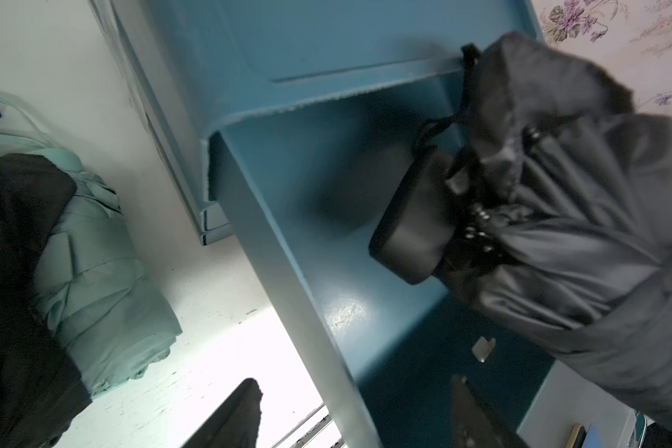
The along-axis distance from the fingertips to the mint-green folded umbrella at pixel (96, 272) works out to 8.6 cm.
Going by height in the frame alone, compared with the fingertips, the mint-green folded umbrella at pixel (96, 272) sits higher.
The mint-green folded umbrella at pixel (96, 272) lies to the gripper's left.
